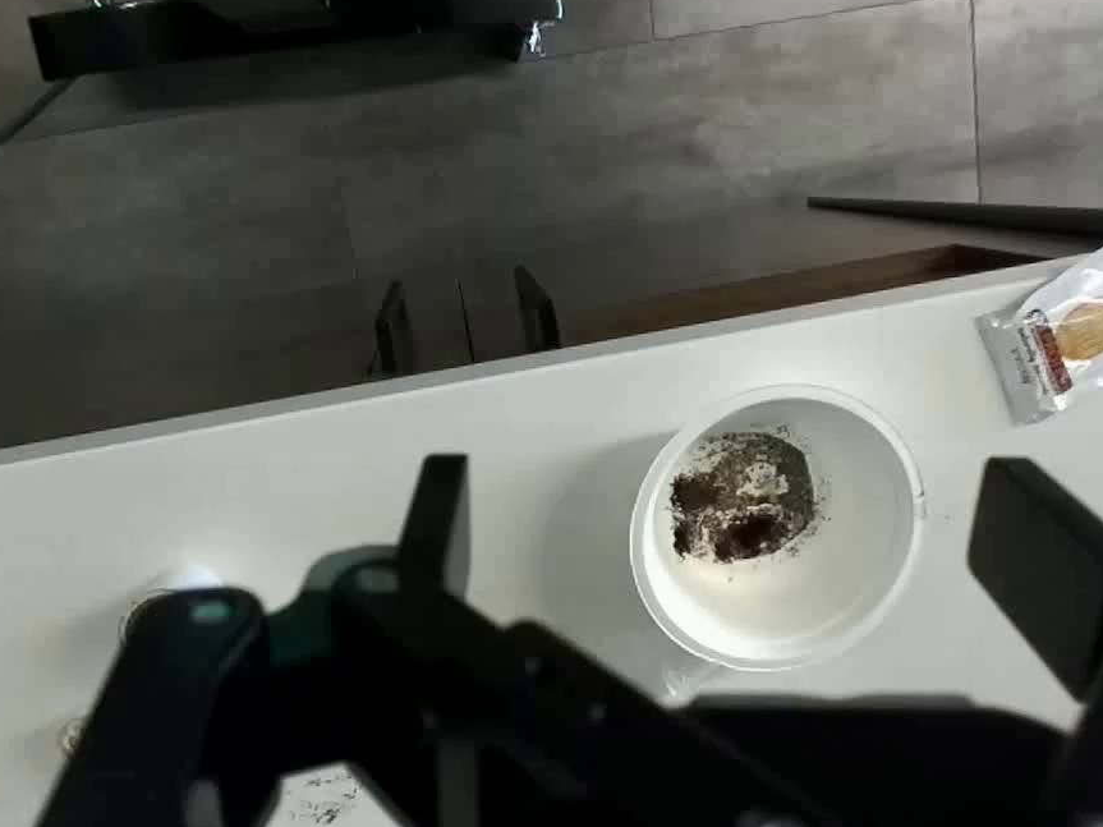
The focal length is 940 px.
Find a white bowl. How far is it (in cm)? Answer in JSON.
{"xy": [776, 610], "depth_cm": 51.7}
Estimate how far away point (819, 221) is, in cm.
145.1
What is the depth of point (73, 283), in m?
1.30
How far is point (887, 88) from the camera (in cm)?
144.4
